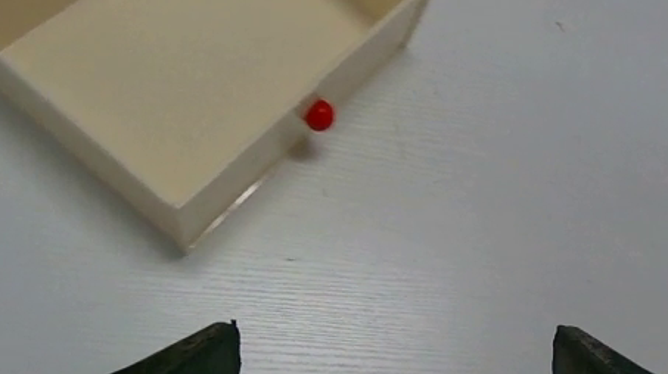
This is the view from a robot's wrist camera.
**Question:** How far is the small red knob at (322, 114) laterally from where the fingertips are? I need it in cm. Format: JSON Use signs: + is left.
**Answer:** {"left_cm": 5.1}

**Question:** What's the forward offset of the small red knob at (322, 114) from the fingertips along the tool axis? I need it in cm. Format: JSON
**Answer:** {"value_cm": 21.0}

